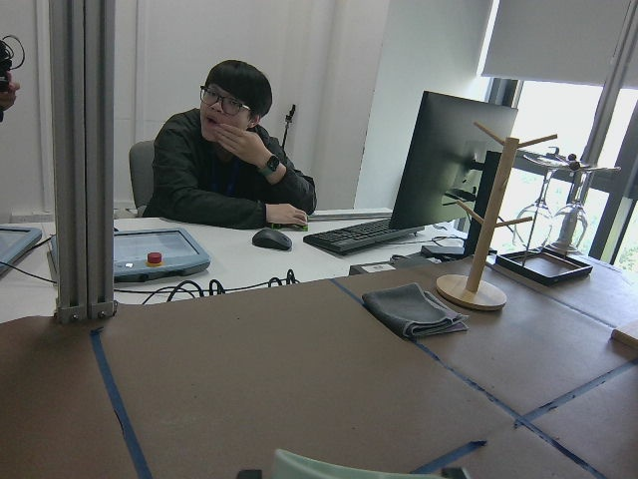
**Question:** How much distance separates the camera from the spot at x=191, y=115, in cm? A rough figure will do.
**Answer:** Close to 147 centimetres.

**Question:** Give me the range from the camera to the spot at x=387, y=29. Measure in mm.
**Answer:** The depth is 2171 millimetres.

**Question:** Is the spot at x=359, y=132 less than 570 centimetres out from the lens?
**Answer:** Yes

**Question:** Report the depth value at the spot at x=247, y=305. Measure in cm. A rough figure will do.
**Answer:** Close to 70 centimetres.

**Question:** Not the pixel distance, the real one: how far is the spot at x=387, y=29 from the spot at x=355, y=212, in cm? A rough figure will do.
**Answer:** approx 105 centimetres

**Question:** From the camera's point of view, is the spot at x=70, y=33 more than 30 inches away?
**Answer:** No

